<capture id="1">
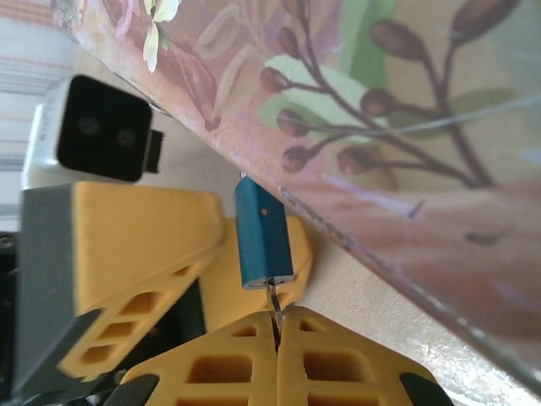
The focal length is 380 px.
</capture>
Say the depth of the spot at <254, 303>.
It's roughly 13.9 centimeters from the lens.

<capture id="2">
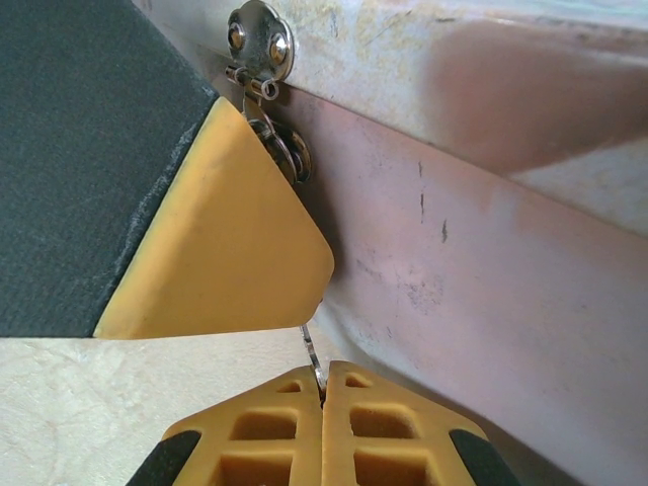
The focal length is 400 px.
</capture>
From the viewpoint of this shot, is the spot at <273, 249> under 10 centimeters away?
Yes.

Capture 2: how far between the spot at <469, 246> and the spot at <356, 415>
I'd say 3.7 centimeters.

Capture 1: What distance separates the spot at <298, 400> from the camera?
Maybe 5.8 centimeters.

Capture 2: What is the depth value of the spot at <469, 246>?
Looks like 6.2 centimeters.

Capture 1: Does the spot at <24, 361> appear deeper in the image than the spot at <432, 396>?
Yes.

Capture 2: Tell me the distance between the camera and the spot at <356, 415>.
The spot at <356, 415> sits about 7.2 centimeters away.

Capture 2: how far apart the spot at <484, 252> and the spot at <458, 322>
Around 1.6 centimeters.

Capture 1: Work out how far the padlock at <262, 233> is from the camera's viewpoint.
Around 8.2 centimeters.

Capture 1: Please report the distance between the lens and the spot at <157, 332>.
The camera is 16.0 centimeters from the spot at <157, 332>.

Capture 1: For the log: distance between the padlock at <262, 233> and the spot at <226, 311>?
Somewhere around 7.6 centimeters.

